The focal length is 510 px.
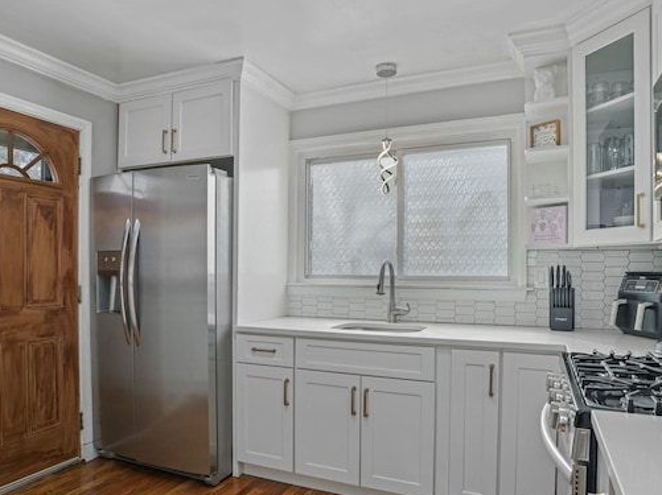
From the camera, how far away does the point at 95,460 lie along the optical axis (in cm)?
308

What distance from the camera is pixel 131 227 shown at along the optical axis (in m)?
2.93

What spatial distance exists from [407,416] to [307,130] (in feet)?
6.65

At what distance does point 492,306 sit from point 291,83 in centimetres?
188

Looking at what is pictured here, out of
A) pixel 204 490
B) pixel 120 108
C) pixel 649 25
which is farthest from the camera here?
pixel 120 108

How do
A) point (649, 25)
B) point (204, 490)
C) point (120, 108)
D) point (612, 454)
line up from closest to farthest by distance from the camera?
point (612, 454) → point (649, 25) → point (204, 490) → point (120, 108)

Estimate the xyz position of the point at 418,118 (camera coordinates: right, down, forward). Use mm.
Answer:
(549, -811, 3213)

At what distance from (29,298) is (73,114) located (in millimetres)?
1129

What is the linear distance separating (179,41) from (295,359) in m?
1.78

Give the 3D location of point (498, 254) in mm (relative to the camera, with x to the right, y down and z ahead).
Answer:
(1006, 42, 3022)

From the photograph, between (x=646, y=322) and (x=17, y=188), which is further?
(x=17, y=188)

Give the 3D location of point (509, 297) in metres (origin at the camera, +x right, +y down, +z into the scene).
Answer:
(1.03, 0.29, 2.90)

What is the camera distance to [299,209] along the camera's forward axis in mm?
3512

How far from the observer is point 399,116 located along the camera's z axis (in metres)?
3.26

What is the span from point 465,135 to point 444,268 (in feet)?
2.70

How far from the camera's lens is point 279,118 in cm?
341

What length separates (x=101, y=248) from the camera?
10.1 feet

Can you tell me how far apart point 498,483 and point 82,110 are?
3.12 meters

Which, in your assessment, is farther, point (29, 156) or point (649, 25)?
point (29, 156)

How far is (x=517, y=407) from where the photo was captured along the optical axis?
225cm

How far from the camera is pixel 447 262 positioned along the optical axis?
3.14 metres

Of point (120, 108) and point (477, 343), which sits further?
point (120, 108)

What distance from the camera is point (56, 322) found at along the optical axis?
2.94 meters
